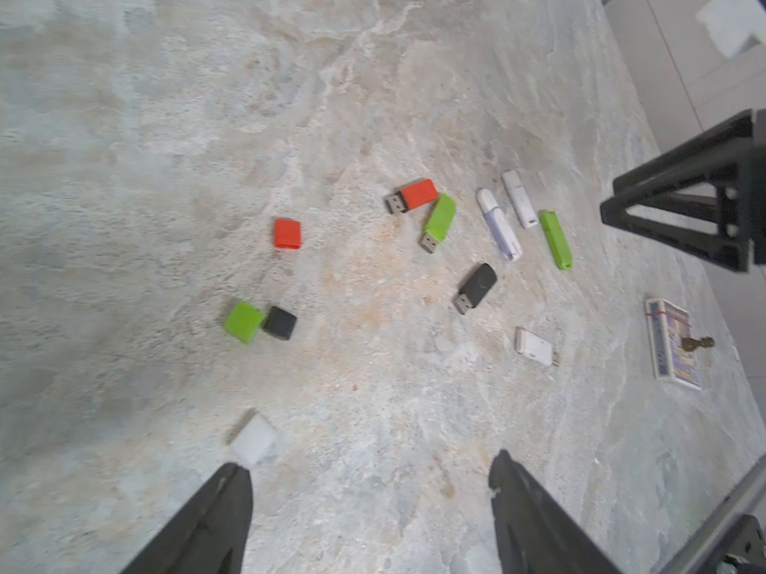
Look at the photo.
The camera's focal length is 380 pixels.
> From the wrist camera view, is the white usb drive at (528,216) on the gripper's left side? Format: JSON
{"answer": false}
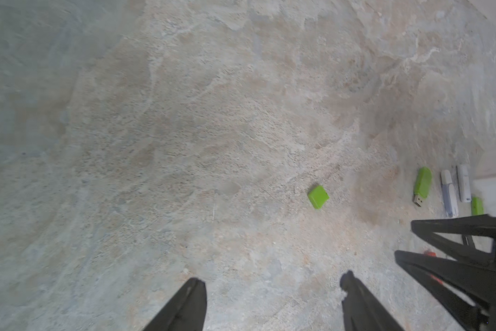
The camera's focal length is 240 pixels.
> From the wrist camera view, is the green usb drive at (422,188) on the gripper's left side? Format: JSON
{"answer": false}
